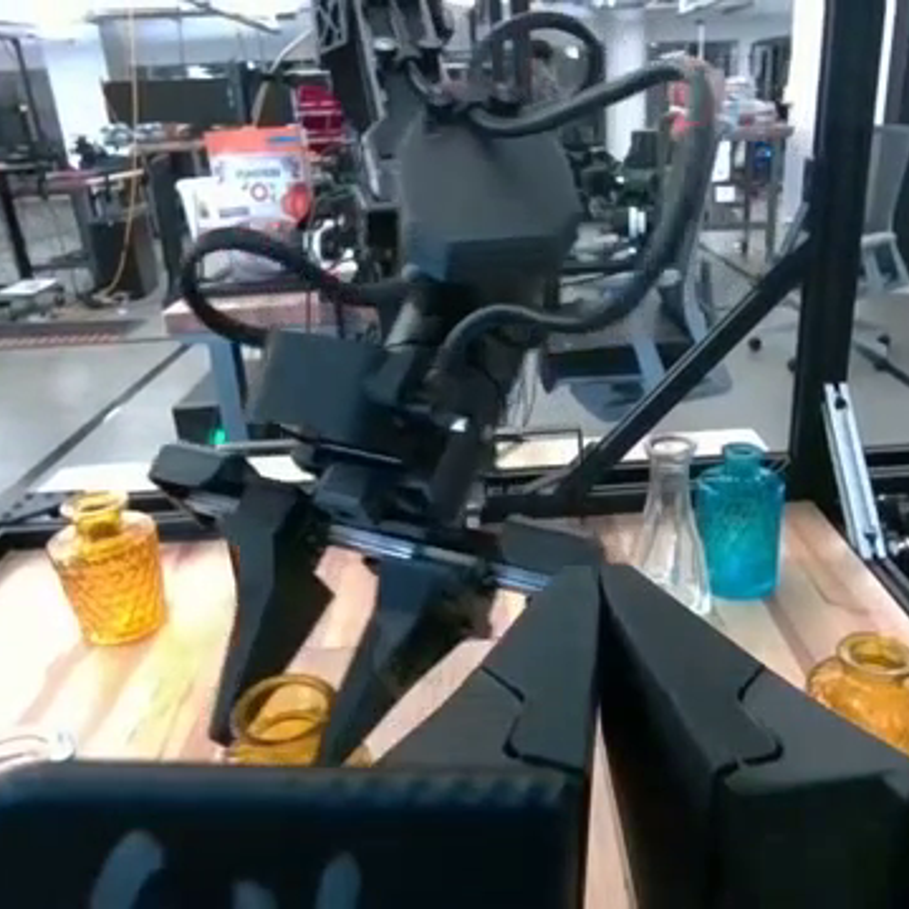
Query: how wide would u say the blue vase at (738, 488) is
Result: 5.8 centimeters
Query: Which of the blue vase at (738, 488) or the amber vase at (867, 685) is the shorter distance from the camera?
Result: The amber vase
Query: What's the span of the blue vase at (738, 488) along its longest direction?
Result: 11.1 centimeters
